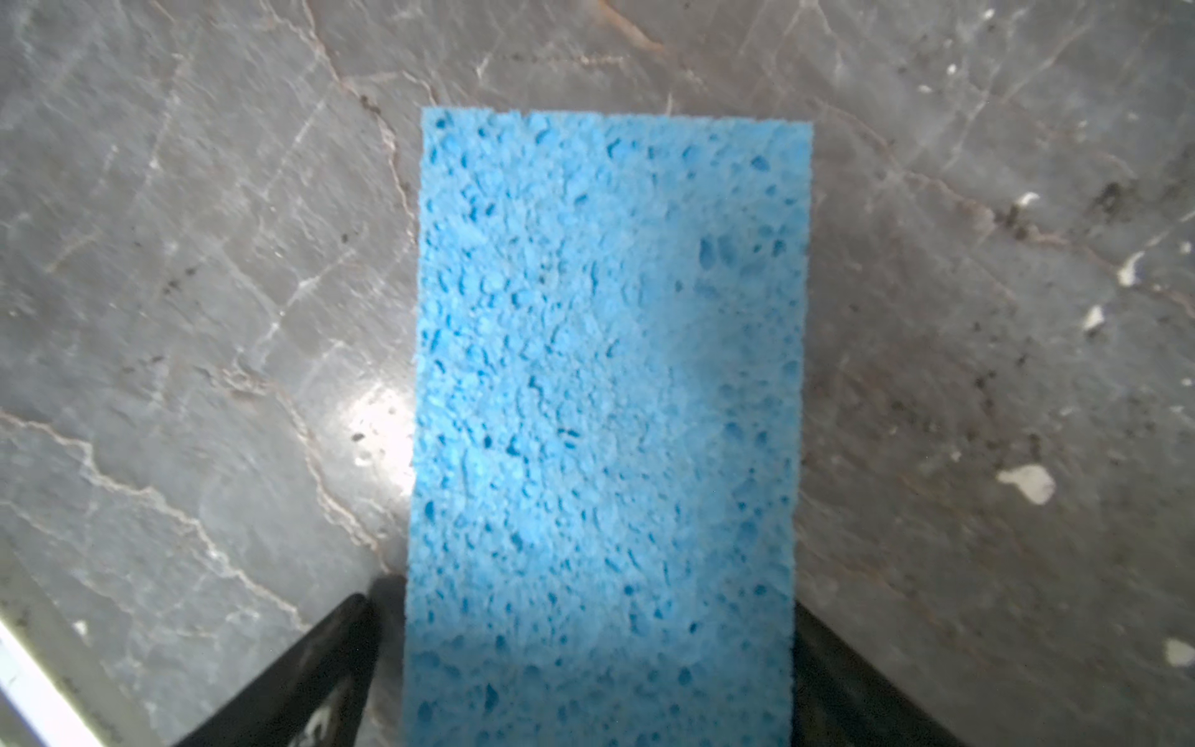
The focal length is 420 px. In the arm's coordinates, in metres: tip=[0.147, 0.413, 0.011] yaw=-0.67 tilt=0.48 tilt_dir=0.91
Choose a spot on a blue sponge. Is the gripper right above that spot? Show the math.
Blue sponge: pixel (616, 237)
Where the gripper would land: (565, 613)
Offset right in the image: about 0.010 m
Offset up in the image: about 0.076 m
Image right, in the arm's axes = (cos(yaw), sin(yaw)) = (cos(-0.67), sin(-0.67)) = (0.784, -0.621)
Image up, in the arm's axes = (-sin(yaw), cos(yaw)) = (0.621, 0.784)
Move = offset right * image right + offset up * image up = 0.010 * (0.784, -0.621) + 0.076 * (0.621, 0.784) = (0.055, 0.053) m
New position = tip + move = (0.147, 0.413) + (0.055, 0.053) = (0.202, 0.466) m
Length of the move = sqrt(0.055^2 + 0.053^2) = 0.076 m
Lined up (within 0.02 m)? 0.076 >= 0.02, so no
